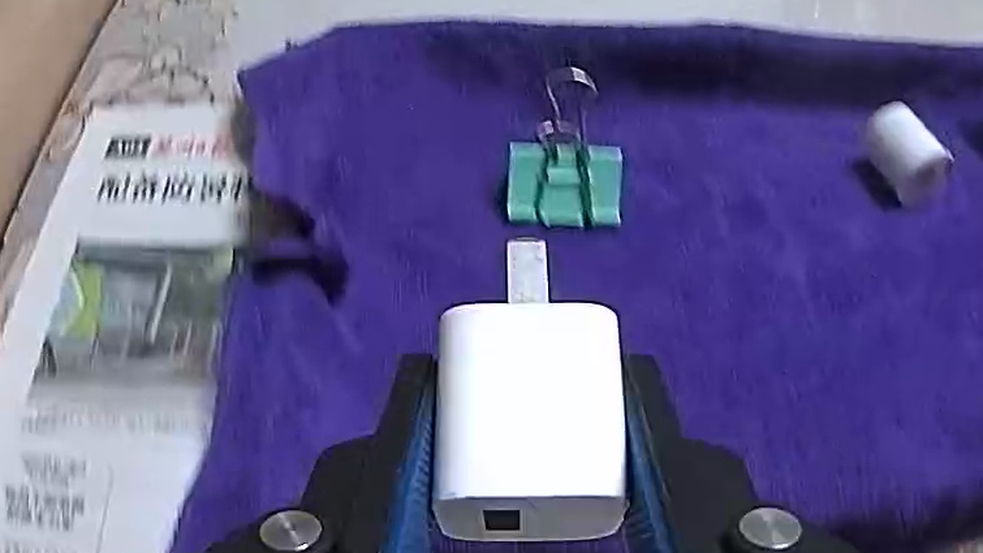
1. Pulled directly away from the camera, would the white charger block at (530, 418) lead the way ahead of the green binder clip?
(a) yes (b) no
(b)
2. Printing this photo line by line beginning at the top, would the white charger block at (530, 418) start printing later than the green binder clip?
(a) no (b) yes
(b)
